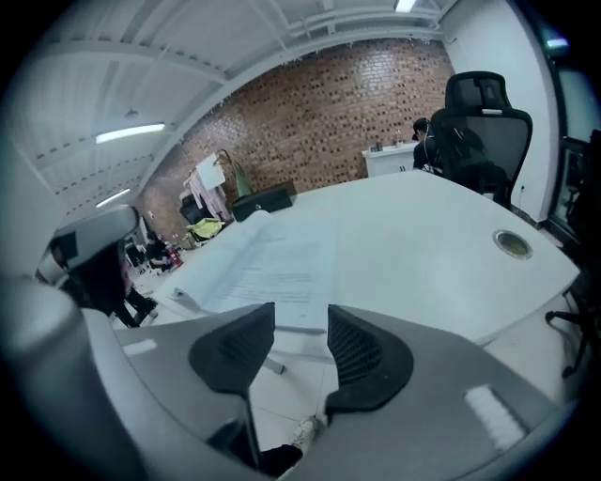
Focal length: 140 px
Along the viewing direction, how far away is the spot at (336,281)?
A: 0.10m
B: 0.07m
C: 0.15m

C

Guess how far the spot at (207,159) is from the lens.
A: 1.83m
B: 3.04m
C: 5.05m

A

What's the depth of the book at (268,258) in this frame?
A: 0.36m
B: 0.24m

B

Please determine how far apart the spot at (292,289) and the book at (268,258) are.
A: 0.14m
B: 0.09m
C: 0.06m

B

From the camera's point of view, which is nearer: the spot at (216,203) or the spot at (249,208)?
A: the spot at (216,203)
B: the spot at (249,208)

B

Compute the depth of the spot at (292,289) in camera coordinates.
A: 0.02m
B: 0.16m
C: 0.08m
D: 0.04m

B

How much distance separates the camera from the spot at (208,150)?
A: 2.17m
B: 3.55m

A

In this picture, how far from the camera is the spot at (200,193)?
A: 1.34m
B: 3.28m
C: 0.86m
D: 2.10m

D

